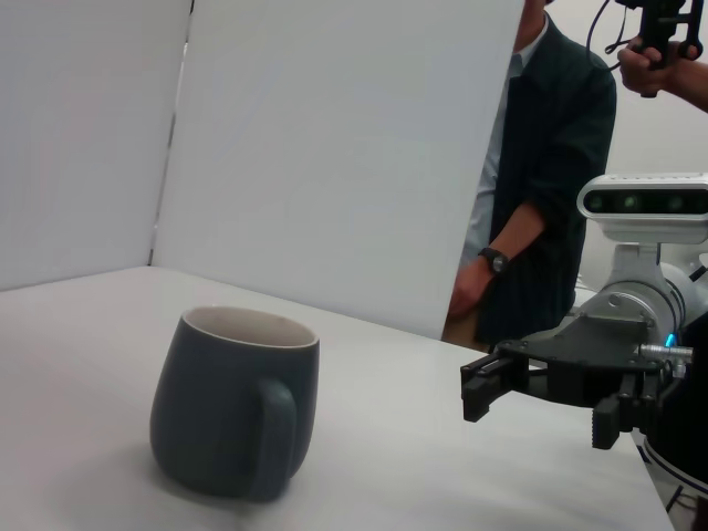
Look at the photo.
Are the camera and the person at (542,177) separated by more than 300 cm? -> No
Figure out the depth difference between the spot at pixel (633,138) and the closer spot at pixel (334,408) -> Depth difference is 141.8 cm.
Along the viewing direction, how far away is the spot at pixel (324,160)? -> It's about 83.0 cm away.
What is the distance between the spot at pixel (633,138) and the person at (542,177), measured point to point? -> Approximately 66.8 cm.
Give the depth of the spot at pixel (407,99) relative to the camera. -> Around 79.6 cm.
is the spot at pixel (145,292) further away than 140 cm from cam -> No
